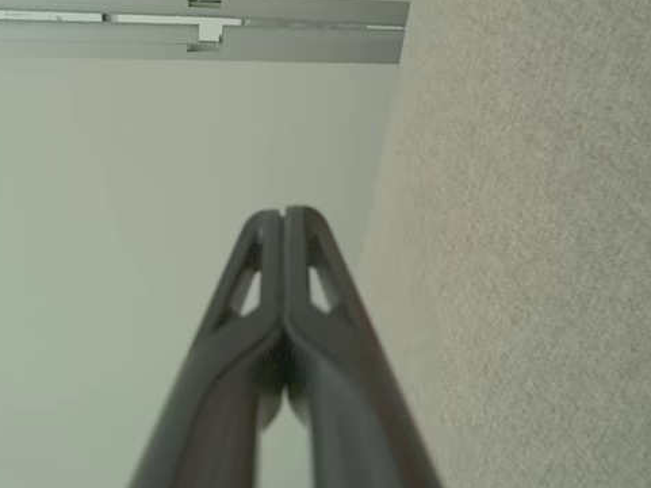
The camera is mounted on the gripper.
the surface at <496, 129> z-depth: 27.7 cm
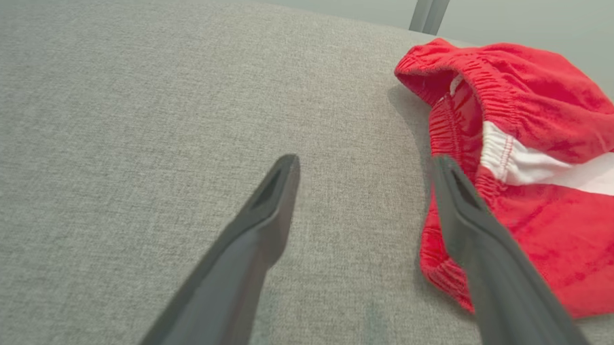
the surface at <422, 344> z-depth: 14.4 cm
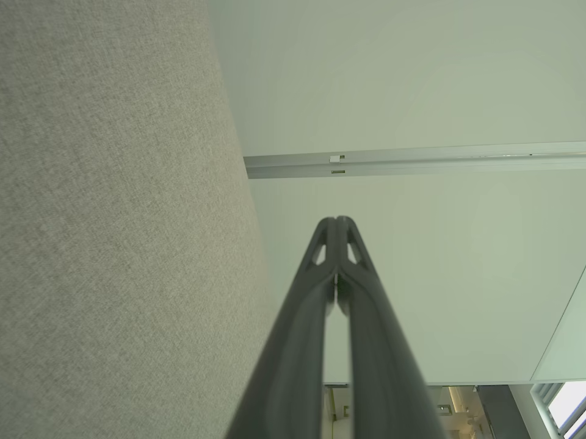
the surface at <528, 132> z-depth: 57.5 cm
